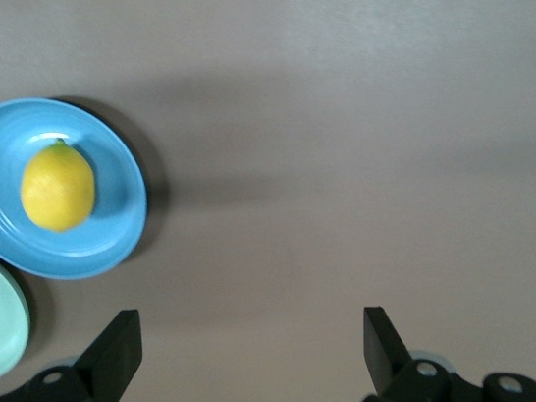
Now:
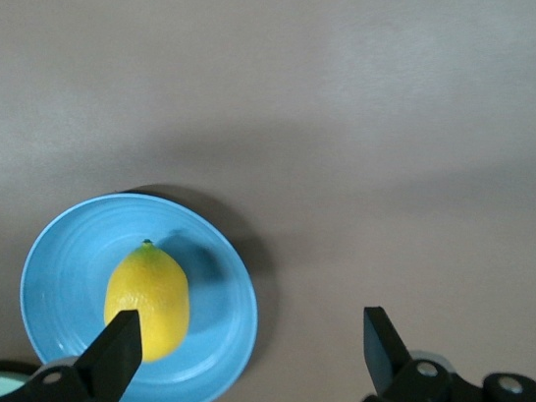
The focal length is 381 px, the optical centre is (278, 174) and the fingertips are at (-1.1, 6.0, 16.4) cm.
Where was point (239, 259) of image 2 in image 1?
[138, 168]
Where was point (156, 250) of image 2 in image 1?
[68, 147]
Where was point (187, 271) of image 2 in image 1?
[93, 168]
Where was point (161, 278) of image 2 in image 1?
[69, 169]
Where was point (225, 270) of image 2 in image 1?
[126, 173]
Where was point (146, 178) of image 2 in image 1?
[64, 89]
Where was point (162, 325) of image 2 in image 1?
[67, 204]
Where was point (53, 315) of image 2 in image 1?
out of view
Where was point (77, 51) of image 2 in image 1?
out of view
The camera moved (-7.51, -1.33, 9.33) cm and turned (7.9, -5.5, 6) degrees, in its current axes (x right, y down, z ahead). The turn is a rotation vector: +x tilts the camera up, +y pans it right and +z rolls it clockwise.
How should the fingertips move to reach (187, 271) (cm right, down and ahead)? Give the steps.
Same point in image 1: (93, 168)
Lens distortion: small
Without the rotation = (93, 168) rotated by (-7.9, 5.5, -6) degrees = (138, 237)
Parallax in x = 138 - 187 = -49 px
Pixels from centre = 138 - 278 = -140 px
Depth = (focal length * move right - pixels from centre * move ahead) / parallax = (381 * (-7.51) - (-140) * 9.33) / (-49) = (-2861.31 - (-1306.2)) / (-49) = -1555.11 / (-49) = 31.7 cm
Right of the camera = (x - centre x) * depth / focal length = (187 - 278) * 31.7 / 381 = -7.6 cm
Down from the camera = (y - centre y) * depth / focal length = (271 - 174) * 31.7 / 381 = 8.1 cm
Offset = (right, down, depth) - fingertips = (-7.6, 8.1, 31.7) - (-1.1, 6.0, 16.4) = (-6.5, 2.1, 15.3) cm
Between the fingers? no
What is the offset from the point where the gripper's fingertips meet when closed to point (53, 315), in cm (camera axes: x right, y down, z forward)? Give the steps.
Same point in image 1: out of view, so can't triangulate
Depth by eye ~ 32.1 cm
Right of the camera ~ -19.2 cm
Down from the camera ~ 12.1 cm
Offset = (right, down, depth) - fingertips = (-19.2, 12.1, 32.1) - (-1.1, 6.0, 16.4) = (-18.1, 6.1, 15.7) cm
Between the fingers? no
